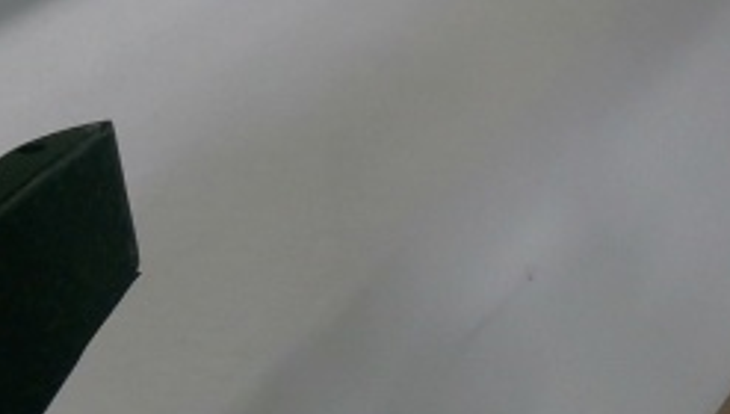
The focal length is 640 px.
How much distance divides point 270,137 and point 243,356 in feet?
0.186

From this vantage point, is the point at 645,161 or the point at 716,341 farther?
the point at 645,161

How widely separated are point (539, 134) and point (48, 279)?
0.396 feet

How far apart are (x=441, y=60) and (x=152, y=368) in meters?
0.106

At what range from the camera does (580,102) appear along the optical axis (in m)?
0.166

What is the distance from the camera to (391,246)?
0.148 meters

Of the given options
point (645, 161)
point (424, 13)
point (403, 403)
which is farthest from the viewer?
point (424, 13)

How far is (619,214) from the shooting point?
148mm

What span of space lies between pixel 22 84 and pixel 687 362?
182mm

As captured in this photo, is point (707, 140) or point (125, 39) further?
point (125, 39)

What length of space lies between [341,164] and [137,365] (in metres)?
0.064

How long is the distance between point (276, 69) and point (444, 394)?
0.098 meters

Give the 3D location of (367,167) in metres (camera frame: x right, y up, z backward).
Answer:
(0.001, 0.010, -0.160)

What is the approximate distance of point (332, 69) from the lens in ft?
0.579

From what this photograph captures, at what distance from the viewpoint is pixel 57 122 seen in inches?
6.85

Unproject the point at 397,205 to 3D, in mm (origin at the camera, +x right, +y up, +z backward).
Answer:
(8, 1, -154)

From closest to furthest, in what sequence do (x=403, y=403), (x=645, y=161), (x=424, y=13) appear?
1. (x=403, y=403)
2. (x=645, y=161)
3. (x=424, y=13)

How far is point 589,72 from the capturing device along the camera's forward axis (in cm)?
17.0

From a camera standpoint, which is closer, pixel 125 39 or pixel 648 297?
pixel 648 297

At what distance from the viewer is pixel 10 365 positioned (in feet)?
0.229

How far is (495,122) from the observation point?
0.164m

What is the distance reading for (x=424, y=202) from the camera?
154mm

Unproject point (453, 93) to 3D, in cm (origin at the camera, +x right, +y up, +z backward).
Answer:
(2.4, 3.1, -17.0)
